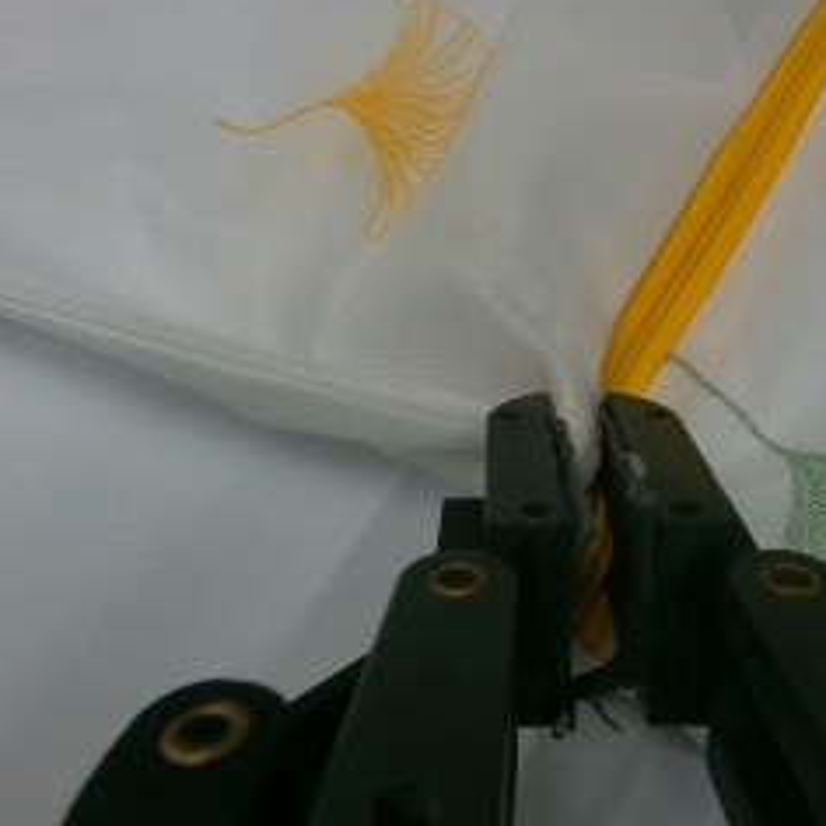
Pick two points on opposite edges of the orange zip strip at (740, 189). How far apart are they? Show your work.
Actual span ~ 1.2 cm
Opposite edges: (708, 169), (761, 202)
Apparent span = sqrt((761 - 708)**2 + (202 - 169)**2) = 62 px
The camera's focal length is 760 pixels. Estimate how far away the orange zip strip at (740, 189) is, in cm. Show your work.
Depth = focal length * actual span / apparent span = 760 * 1.2 / 62 = 14.7 cm
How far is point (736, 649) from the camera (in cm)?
6.6
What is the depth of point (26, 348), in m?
0.136
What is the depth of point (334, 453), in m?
0.121
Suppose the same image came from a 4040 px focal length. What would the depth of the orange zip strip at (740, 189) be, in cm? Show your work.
Depth = focal length * actual span / apparent span = 4040 * 1.2 / 62 = 78.2 cm
